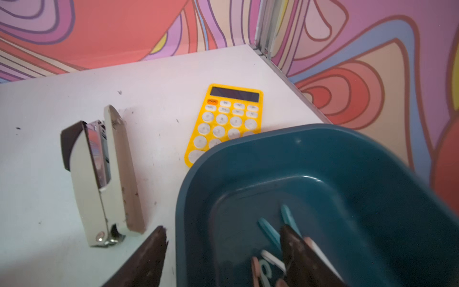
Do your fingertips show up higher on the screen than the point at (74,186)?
No.
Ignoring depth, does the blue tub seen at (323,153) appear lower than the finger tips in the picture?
No.
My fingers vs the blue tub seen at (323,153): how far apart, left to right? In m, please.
0.097 meters right.
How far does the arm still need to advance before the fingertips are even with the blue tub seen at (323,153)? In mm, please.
Roughly 74 millimeters.
